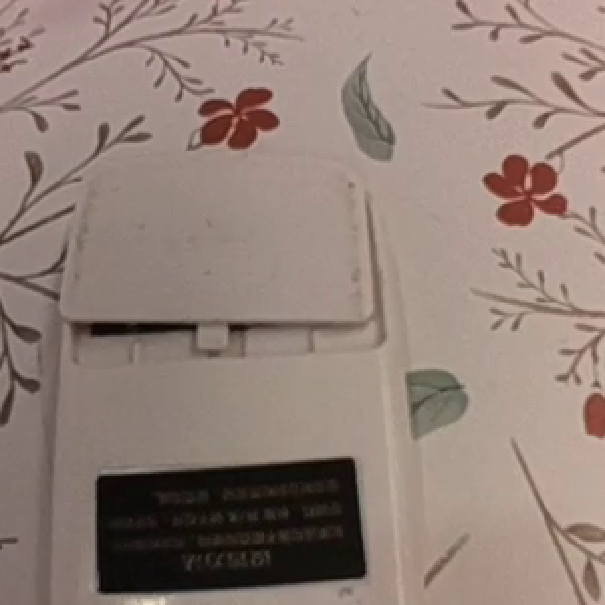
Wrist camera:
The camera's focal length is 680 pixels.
(1) Could you tell me how long the black label is in the real world, in cm? Reply in plain English.
Solution: Roughly 3.7 cm.
(2) From this photo, how wide is the black label, in cm? Reply in plain English.
Solution: Just about 1.6 cm.
